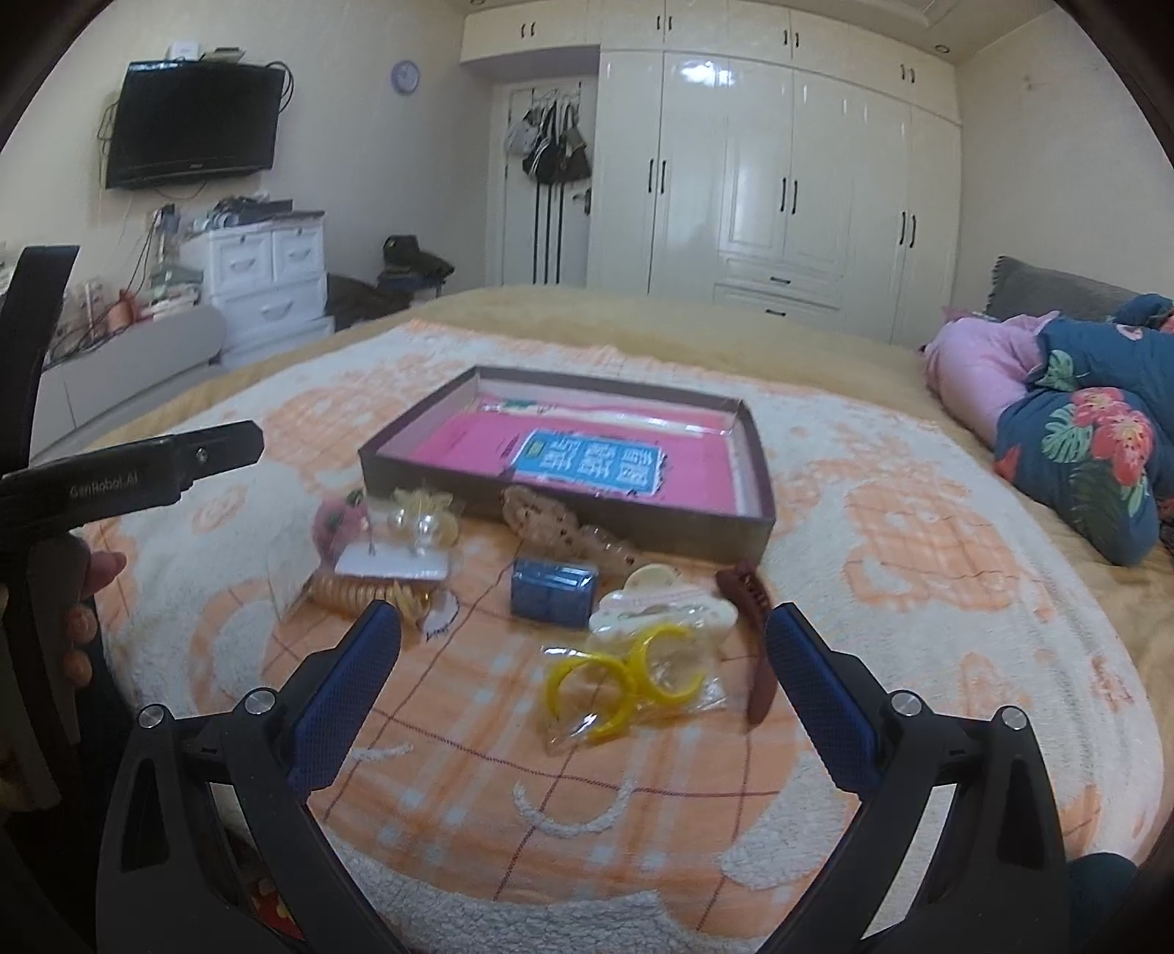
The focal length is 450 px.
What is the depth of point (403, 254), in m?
2.149
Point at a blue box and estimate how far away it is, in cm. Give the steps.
Position in the image: (556, 594)
Opposite edges: (511, 589), (594, 598)
Apparent span = √((594 − 511)² + (598 − 589)²) = 83 px
Physical span ≈ 4.3 cm
Distance from the camera = focal length × physical span ÷ apparent span = 450 × 4.3 ÷ 83 = 23.3 cm
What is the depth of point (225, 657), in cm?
17.1
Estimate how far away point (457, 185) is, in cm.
257.5
